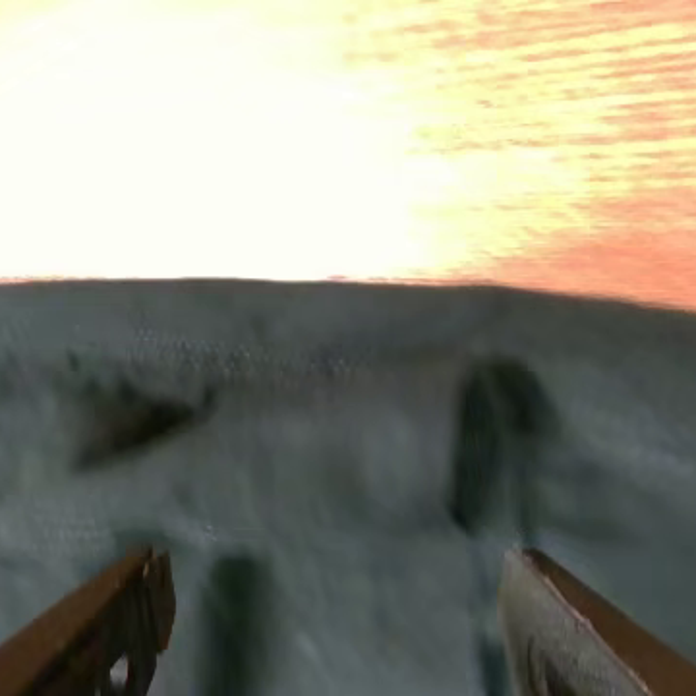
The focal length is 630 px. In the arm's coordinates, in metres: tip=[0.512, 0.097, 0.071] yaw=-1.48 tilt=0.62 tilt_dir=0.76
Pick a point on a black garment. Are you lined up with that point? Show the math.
Black garment: at (331, 435)
Spot straight below the gripper: (454, 492)
Gap right in the image ≈ -0.036 m
Gap up in the image ≈ 0.012 m
Image right, in the arm's axes = (cos(yaw), sin(yaw)) = (cos(-1.48), sin(-1.48)) = (0.091, -0.996)
Image up, in the arm's axes = (-sin(yaw), cos(yaw)) = (0.996, 0.091)
Move = gap right × image right + gap up × image up = -0.036 × (0.091, -0.996) + 0.012 × (0.996, 0.091) = (0.009, 0.037) m
Target = tip + move = (0.512, 0.097) + (0.009, 0.037) = (0.521, 0.134) m
Distance to move = √(0.009² + 0.037²) = 0.038 m
Lined up (within 0.02 m)? 0.038 ≥ 0.02, so no
